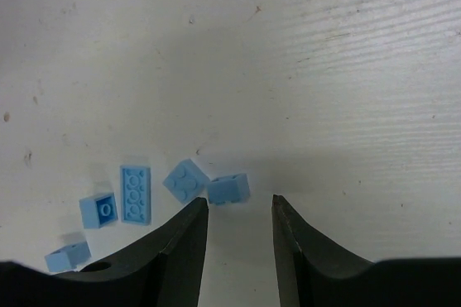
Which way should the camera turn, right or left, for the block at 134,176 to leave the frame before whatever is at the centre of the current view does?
right
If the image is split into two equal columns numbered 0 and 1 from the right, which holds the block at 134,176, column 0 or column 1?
column 1
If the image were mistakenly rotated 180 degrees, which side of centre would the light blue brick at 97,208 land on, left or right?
right
